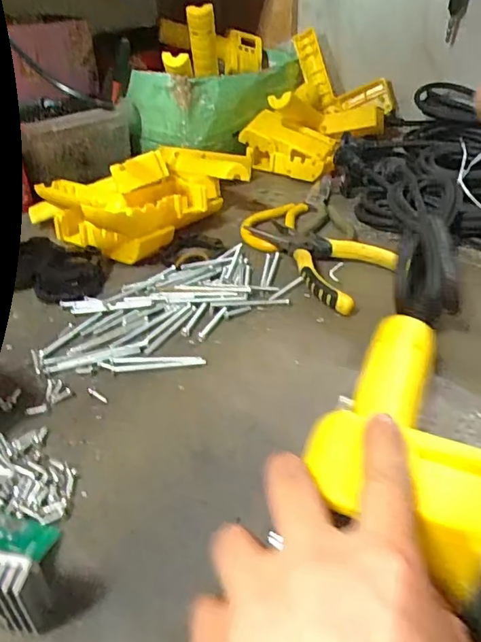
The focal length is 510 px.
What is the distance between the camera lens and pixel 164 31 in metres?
0.703

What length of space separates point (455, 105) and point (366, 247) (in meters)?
0.314

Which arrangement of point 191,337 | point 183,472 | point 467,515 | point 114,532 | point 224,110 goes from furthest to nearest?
point 224,110 → point 191,337 → point 183,472 → point 114,532 → point 467,515

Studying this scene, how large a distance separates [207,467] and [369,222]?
34.6cm

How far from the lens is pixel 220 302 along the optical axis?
402mm

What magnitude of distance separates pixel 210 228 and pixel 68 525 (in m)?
0.362

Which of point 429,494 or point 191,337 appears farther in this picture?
point 191,337

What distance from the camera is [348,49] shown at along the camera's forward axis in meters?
0.714

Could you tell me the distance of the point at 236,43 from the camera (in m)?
0.730

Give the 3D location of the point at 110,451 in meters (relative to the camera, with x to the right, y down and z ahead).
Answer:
(-0.072, 0.072, 0.284)

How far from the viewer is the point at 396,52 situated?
0.674 m

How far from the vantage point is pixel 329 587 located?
143 millimetres

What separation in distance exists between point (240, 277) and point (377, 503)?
0.920ft

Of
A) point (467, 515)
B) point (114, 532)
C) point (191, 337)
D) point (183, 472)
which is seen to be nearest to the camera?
point (467, 515)

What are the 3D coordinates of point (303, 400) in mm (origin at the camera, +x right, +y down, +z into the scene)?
(39, 49, 316)

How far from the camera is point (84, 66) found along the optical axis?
2.177ft

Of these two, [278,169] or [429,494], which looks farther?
[278,169]

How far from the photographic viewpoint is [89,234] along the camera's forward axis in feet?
1.563

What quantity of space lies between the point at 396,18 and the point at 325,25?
4.12 inches

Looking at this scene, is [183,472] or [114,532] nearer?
[114,532]

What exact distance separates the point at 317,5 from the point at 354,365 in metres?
0.567

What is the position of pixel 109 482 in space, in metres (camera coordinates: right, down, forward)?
(-0.068, 0.084, 0.267)

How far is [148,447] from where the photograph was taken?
0.286m
